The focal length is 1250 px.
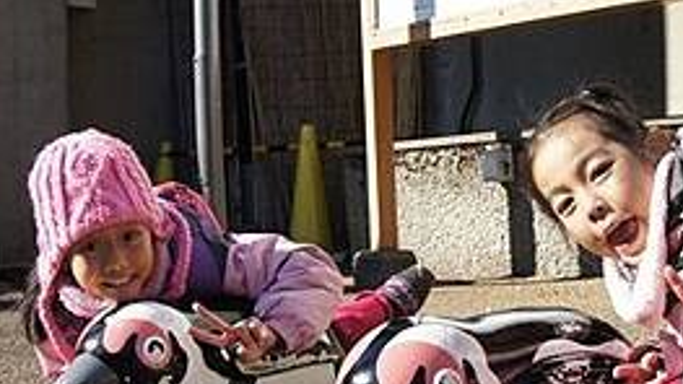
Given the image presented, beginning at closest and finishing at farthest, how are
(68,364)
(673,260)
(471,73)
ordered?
1. (673,260)
2. (68,364)
3. (471,73)

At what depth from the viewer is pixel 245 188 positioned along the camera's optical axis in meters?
6.75

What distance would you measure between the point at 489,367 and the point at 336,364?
0.84 meters

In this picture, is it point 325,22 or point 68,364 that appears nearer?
point 68,364

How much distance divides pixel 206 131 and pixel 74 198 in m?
2.50

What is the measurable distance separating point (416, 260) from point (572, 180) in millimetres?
2884

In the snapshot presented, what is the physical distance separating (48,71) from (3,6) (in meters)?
0.36

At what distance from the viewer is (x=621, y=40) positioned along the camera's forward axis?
4735 millimetres

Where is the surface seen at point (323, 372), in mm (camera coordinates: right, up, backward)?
(-36, -355, -2451)

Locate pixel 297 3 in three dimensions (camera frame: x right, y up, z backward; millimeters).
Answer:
(-224, 974, -6591)

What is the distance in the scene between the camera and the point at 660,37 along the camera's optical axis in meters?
4.56

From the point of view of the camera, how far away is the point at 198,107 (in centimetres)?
483

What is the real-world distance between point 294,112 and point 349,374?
5042 millimetres

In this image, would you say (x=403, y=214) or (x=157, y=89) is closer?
(x=403, y=214)

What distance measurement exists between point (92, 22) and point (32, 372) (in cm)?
383

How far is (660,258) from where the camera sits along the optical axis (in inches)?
57.0

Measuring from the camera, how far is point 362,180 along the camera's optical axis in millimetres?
5777

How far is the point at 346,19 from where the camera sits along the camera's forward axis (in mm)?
6606

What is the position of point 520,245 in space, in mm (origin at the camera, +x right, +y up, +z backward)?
(648, -192, -4483)

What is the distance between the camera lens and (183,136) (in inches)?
274

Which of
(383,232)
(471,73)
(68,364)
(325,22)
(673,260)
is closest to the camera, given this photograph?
(673,260)

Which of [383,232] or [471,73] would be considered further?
[471,73]

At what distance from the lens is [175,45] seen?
22.9ft
